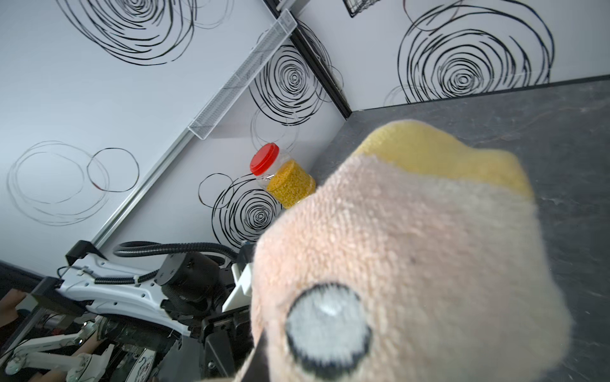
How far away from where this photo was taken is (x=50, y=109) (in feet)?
1.73

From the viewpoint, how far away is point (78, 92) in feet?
1.78

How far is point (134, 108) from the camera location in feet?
1.97

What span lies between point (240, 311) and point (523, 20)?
652 mm

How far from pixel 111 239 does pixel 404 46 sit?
97.4 cm

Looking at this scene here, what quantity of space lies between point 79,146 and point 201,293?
56.8 centimetres

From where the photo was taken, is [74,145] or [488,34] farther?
[74,145]

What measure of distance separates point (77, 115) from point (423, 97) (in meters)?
0.95

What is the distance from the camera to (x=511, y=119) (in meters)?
0.40

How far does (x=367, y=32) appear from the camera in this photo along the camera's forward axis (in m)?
0.61

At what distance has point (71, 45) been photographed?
0.52m

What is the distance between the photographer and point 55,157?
54.7 centimetres

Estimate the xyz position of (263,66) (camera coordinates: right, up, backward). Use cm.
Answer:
(-12.0, 39.8, -73.6)

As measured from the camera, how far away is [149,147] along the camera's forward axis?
0.63m

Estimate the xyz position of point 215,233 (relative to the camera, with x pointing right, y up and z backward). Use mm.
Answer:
(-302, -147, -771)

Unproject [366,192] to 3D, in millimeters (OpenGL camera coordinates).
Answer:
(20, -1, -63)

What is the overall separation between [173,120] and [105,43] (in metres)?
0.22

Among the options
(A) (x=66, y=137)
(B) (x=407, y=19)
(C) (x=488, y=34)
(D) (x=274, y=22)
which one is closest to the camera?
(C) (x=488, y=34)

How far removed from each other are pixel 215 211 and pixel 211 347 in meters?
0.58

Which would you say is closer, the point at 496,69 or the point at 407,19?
the point at 496,69

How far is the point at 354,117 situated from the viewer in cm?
83.0

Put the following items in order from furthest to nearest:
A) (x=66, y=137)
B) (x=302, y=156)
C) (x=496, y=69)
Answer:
(x=302, y=156)
(x=66, y=137)
(x=496, y=69)

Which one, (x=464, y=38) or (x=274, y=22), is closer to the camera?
(x=464, y=38)
